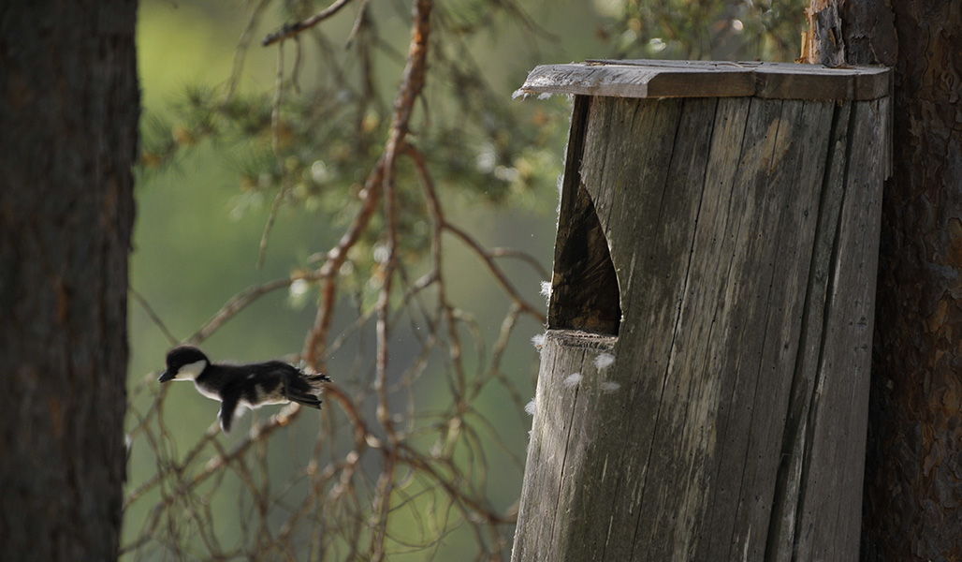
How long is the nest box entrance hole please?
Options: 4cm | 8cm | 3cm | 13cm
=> 13cm
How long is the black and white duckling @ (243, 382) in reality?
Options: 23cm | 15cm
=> 15cm
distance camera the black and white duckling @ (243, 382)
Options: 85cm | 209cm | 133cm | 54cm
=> 133cm
